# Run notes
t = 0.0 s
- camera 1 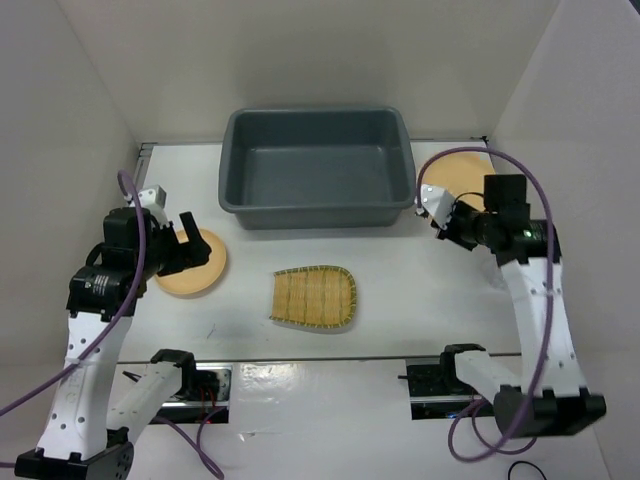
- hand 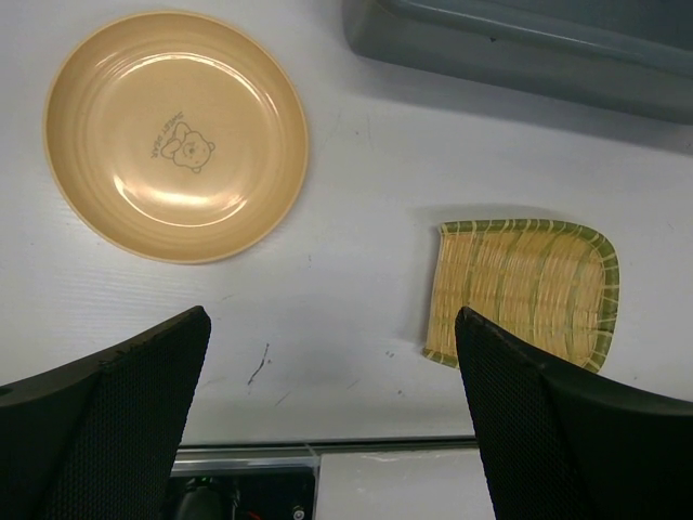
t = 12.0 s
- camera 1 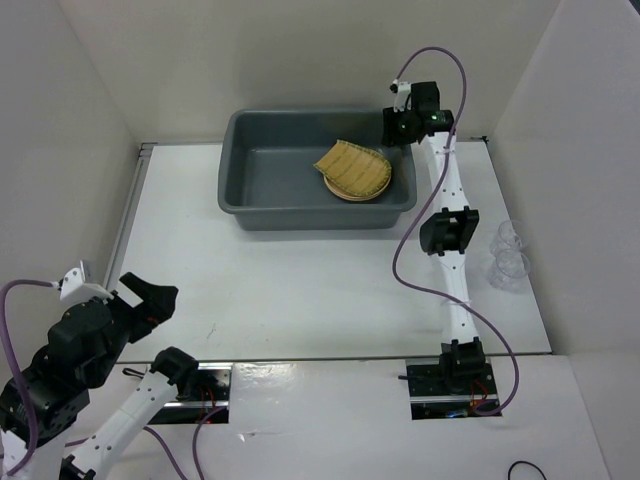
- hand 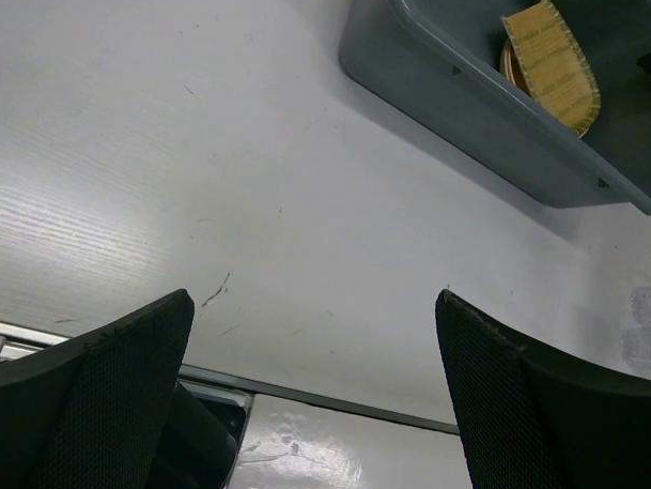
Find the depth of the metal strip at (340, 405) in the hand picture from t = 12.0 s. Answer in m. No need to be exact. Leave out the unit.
0.44
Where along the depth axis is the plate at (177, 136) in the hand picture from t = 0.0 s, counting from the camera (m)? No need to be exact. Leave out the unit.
0.35
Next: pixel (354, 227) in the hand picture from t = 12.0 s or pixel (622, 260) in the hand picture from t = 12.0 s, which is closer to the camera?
pixel (354, 227) in the hand picture from t = 12.0 s
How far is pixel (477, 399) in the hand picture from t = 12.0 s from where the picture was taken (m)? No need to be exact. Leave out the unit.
0.10
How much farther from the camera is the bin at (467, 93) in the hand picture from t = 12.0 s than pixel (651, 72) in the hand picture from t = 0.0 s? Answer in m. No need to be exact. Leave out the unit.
0.13
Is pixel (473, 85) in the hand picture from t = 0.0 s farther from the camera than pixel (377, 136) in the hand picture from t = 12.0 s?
no
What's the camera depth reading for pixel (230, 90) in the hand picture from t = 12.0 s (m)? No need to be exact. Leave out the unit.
0.42
